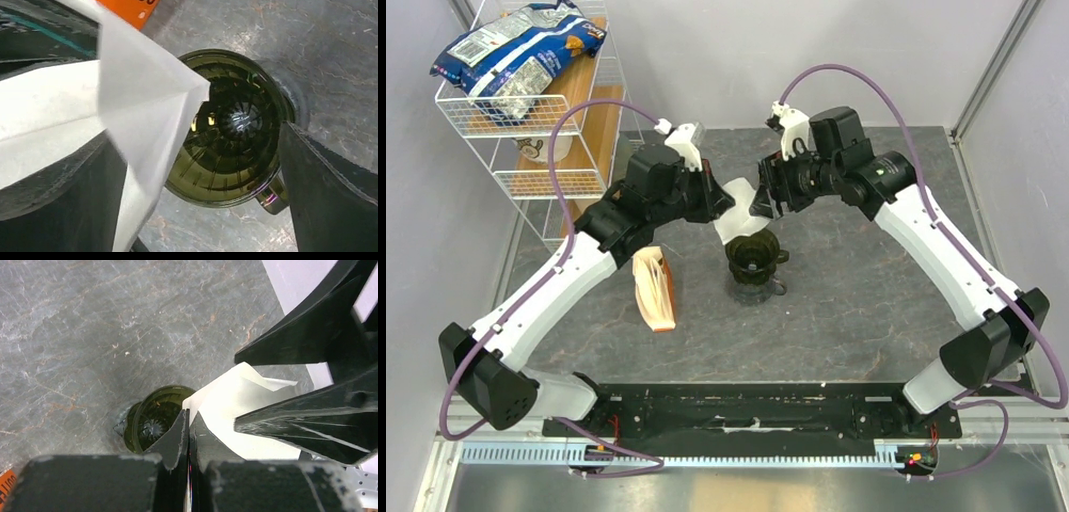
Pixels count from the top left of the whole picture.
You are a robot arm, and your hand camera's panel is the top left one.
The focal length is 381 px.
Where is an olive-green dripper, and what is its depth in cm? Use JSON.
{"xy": [236, 139], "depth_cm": 32.4}
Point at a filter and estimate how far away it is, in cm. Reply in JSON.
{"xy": [130, 95], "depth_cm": 13.8}
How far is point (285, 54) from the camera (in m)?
0.410
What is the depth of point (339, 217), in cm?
8.4
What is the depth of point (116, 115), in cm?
13.8
